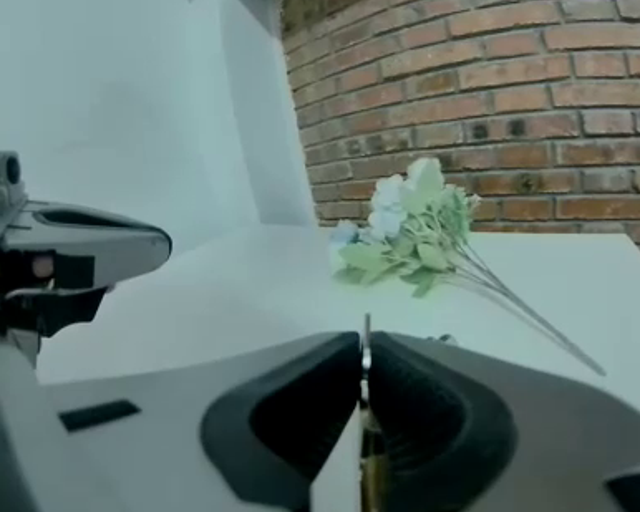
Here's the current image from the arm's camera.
Measured from the camera, pixel [564, 282] is 188 millimeters away.
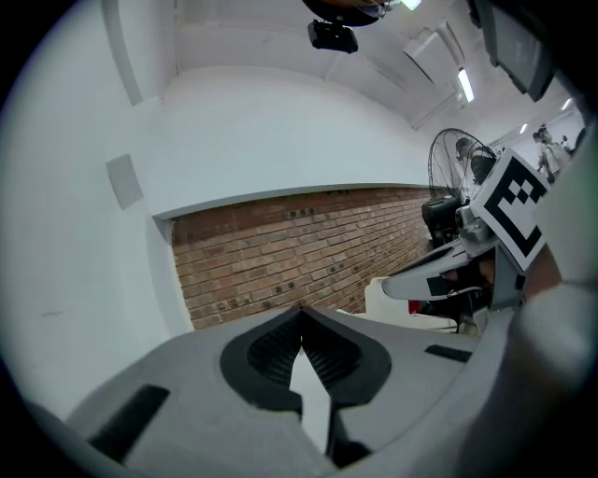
Measured from the camera, pixel [373, 255] is 1044 millimeters away.
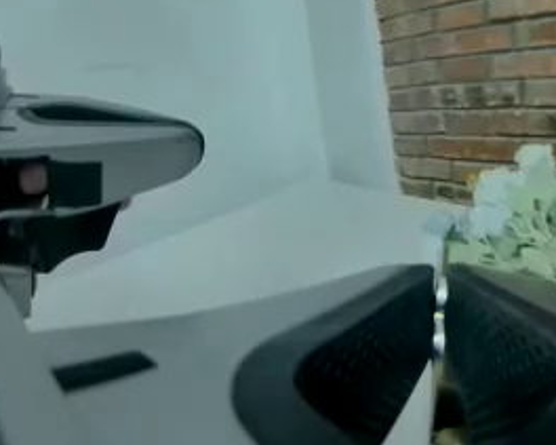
Measured from the camera, pixel [542, 247] is 237 millimeters away.
